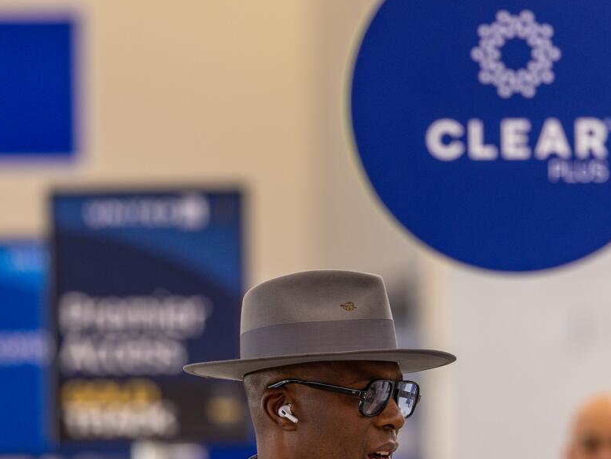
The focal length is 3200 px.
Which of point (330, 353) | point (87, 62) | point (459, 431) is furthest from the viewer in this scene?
point (87, 62)

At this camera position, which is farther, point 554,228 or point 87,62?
point 87,62

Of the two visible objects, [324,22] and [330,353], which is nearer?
[330,353]

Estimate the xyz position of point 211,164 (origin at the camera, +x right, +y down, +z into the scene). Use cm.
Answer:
(-77, -54, 2640)

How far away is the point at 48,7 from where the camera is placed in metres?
25.0

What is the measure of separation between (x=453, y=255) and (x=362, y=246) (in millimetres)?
21418

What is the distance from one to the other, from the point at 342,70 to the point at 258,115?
3.31 ft

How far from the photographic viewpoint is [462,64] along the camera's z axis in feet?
14.5

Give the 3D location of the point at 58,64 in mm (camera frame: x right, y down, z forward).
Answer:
(-833, -555, 10825)

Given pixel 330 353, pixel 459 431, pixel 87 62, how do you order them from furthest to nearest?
1. pixel 87 62
2. pixel 459 431
3. pixel 330 353

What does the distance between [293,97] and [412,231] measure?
22.3 meters

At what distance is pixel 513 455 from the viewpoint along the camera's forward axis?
14.3 meters

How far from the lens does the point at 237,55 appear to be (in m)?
26.7

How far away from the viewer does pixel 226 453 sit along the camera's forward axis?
70.1ft

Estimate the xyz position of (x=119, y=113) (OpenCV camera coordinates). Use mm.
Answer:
(-1523, -945, 26194)

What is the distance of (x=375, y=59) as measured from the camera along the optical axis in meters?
4.43

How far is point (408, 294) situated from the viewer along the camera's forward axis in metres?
23.4

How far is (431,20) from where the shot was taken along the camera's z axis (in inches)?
175

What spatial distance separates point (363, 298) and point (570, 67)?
57 cm

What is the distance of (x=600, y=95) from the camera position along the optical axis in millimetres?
4404

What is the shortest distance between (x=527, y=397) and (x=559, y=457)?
358mm

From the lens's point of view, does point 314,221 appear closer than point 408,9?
No

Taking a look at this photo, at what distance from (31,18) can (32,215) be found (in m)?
15.3
